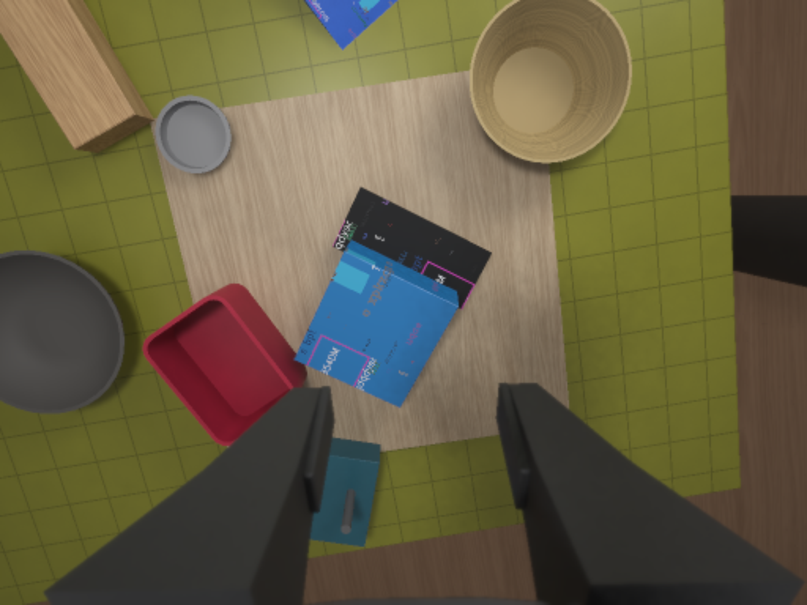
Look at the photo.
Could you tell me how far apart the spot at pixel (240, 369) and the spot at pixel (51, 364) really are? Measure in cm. About 15.2 centimeters
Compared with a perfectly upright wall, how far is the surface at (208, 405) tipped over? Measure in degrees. About 0°
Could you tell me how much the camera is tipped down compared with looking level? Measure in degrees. About 78°
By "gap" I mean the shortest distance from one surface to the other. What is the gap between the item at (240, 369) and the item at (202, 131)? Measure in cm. About 8.5 centimeters
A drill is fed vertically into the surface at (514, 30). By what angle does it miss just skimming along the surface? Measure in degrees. About 27°
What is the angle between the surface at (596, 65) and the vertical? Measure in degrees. About 27°
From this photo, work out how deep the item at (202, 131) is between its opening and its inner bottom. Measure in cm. About 0.8 centimeters
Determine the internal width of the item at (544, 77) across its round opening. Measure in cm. About 10.3 centimeters
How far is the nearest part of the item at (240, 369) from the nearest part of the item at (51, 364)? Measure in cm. About 2.3 centimeters
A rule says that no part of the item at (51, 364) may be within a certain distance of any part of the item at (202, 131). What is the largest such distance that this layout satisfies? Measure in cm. About 9.9 centimeters
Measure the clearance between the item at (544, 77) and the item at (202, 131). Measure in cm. About 17.4 centimeters
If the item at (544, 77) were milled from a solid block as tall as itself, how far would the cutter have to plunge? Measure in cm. About 4.2 centimeters
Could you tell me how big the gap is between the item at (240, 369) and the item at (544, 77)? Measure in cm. About 21.1 centimeters
